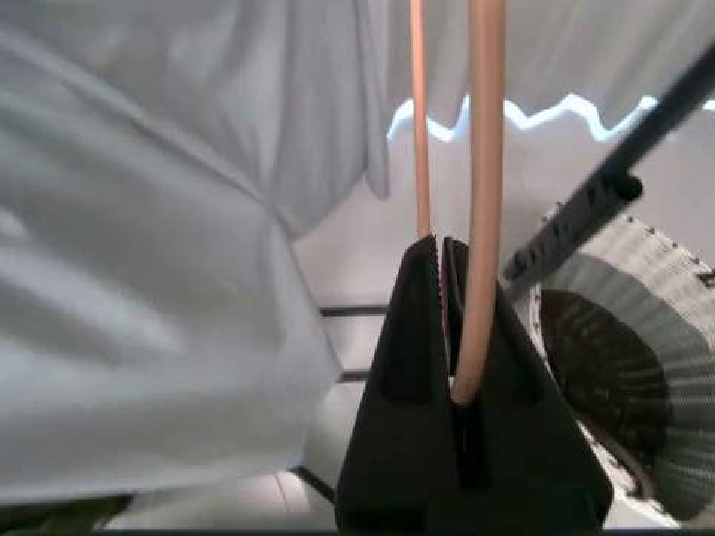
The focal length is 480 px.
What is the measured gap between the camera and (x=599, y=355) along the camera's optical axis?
98.9cm

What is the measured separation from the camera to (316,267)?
113.0 cm

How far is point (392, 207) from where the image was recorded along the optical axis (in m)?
1.17

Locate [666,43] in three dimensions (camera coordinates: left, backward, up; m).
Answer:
(-0.699, -1.013, 0.508)

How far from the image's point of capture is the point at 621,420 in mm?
972

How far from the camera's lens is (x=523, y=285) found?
0.61 meters

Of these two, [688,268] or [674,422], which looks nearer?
[688,268]

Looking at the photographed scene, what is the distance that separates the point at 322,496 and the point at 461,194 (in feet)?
2.49

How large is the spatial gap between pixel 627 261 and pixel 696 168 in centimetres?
68.8

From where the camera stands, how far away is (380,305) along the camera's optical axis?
1095 millimetres

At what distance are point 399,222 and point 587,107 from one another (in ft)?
2.01

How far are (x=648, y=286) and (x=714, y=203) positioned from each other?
2.068ft

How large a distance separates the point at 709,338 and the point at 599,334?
253mm

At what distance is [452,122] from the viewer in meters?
1.24

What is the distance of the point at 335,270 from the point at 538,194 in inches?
21.80

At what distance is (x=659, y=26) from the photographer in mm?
969

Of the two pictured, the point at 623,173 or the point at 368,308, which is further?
the point at 368,308

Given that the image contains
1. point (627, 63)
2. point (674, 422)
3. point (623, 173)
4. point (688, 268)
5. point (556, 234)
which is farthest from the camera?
point (627, 63)

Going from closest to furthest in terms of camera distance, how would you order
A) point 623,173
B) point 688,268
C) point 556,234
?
point 623,173 → point 556,234 → point 688,268

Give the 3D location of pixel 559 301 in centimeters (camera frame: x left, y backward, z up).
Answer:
(-42.4, -96.9, -7.0)

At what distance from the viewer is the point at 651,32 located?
0.99m

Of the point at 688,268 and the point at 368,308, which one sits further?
the point at 368,308

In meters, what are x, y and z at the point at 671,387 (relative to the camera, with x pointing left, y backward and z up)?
(-0.603, -0.864, -0.231)
